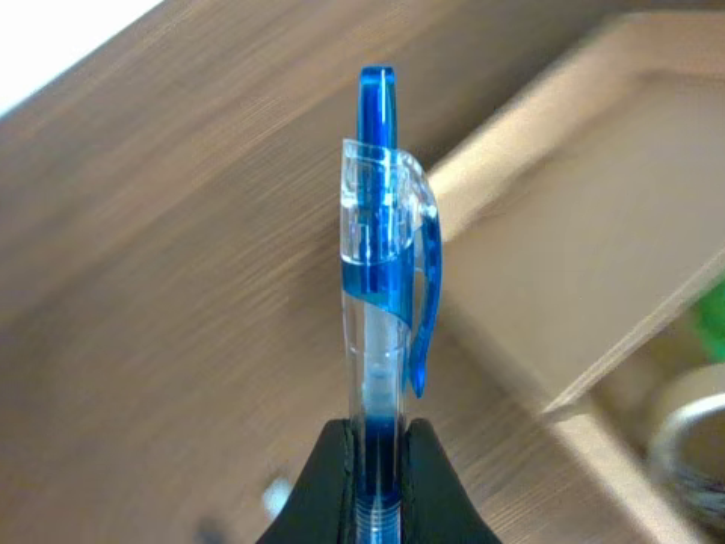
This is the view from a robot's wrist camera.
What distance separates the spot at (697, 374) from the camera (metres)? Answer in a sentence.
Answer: Seen from the camera, the spot at (697, 374) lies at a depth of 0.24m.
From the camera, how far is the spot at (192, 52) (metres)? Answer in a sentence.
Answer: The spot at (192, 52) lies at roughly 0.37m from the camera.
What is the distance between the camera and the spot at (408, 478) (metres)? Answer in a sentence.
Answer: The picture puts the spot at (408, 478) at a depth of 0.07m.
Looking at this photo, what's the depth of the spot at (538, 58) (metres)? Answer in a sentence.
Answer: From the viewpoint of this photo, the spot at (538, 58) is 0.32m away.
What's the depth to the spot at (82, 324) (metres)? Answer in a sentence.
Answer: The distance from the camera to the spot at (82, 324) is 0.35m.
